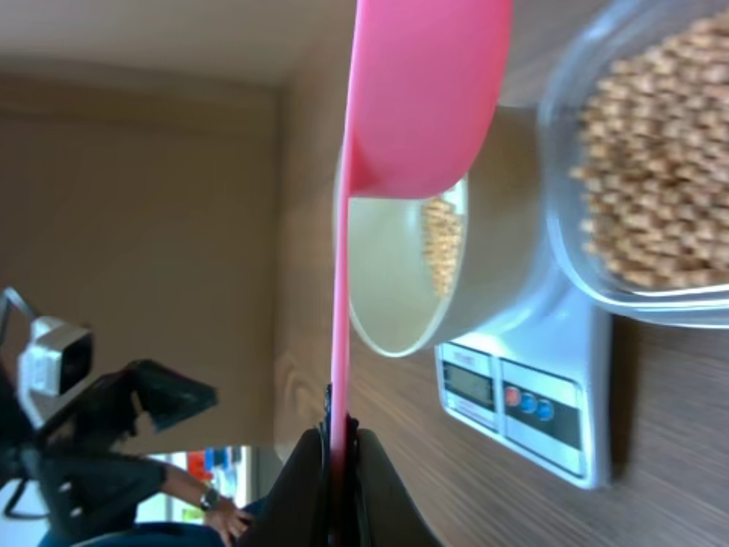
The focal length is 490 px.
(1) What's the camera's distance to the spot at pixel <643, 496>? Tell me briefly.
Solution: Depth: 252mm.
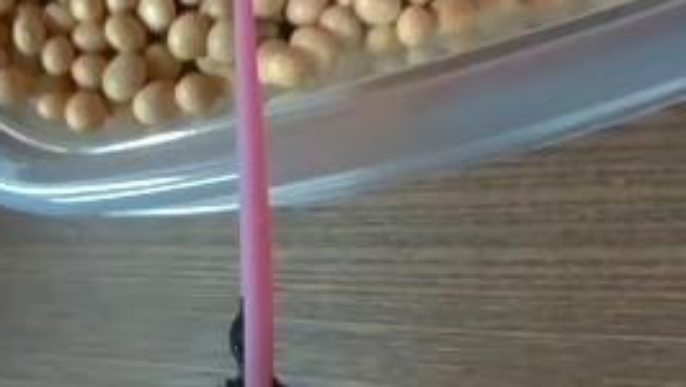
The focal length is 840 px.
(2) What's the camera's distance to the spot at pixel <290, 127>? Tell me briefly.
Solution: Depth: 168mm.
